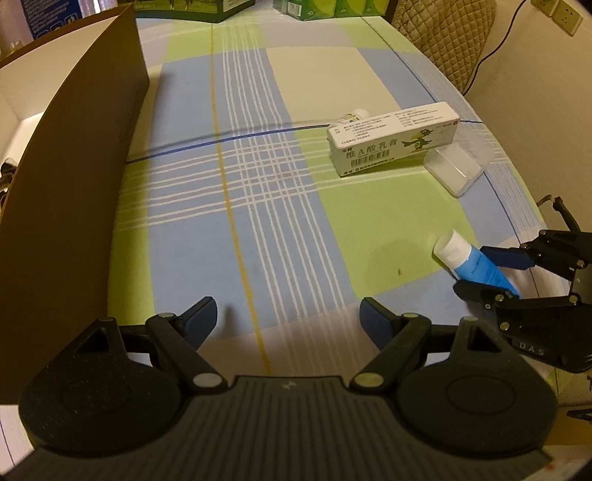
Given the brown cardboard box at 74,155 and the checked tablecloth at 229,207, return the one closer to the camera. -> The brown cardboard box
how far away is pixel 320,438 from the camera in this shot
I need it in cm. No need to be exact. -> 4 cm
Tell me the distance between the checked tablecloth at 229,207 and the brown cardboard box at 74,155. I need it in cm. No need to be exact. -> 13 cm
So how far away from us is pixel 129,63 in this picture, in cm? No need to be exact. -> 20 cm
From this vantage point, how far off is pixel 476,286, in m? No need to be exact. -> 0.18 m
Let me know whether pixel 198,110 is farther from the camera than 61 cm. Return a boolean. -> False
